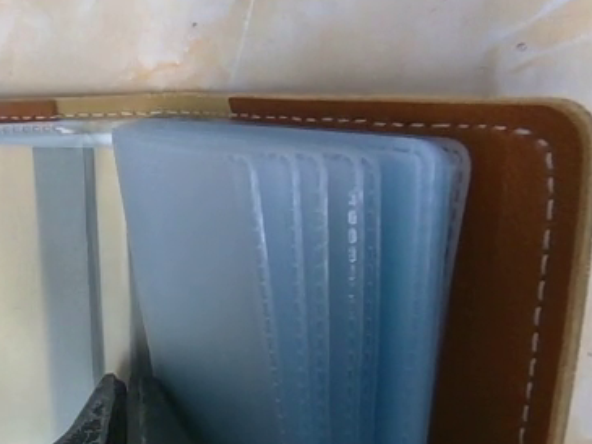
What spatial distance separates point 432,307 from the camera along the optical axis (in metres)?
0.10

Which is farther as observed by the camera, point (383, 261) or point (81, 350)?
point (81, 350)

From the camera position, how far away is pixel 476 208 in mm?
105

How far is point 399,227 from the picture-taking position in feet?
0.31

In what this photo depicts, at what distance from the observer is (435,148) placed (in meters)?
0.09

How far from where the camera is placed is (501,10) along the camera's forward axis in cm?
11.7

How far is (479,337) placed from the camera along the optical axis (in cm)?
10.8

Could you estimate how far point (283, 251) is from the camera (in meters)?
0.10

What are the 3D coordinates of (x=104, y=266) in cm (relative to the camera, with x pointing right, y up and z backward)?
(-3.9, -0.9, -13.7)

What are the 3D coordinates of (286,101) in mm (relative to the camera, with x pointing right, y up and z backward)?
(-2, 20, -120)

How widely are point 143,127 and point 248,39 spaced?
0.02m

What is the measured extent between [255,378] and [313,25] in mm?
60

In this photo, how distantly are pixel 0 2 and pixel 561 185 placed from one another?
109mm

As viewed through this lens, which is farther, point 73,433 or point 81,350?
point 81,350

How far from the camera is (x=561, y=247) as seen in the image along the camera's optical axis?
103 mm

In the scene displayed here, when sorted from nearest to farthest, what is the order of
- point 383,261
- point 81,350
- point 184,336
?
point 383,261 < point 184,336 < point 81,350

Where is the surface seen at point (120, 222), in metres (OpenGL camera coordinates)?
(-0.034, 0.000, -0.135)

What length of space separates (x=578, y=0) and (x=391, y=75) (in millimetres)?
27

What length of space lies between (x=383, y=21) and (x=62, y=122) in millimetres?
61

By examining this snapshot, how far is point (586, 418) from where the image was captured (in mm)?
125

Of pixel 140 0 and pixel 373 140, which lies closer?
pixel 373 140

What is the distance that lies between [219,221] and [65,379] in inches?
2.52

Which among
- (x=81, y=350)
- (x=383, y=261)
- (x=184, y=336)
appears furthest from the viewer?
(x=81, y=350)
